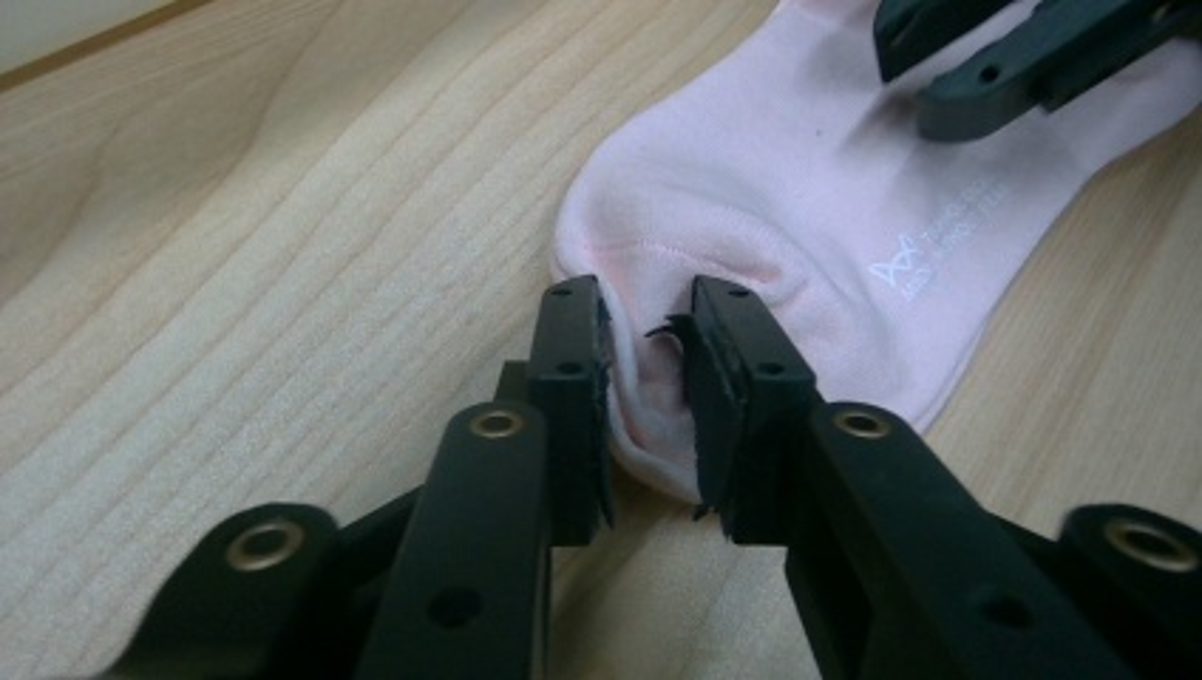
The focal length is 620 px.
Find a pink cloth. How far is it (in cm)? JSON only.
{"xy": [769, 185], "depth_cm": 12.1}
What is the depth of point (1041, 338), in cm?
12.8
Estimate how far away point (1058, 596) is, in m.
0.05
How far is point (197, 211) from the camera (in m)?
0.11
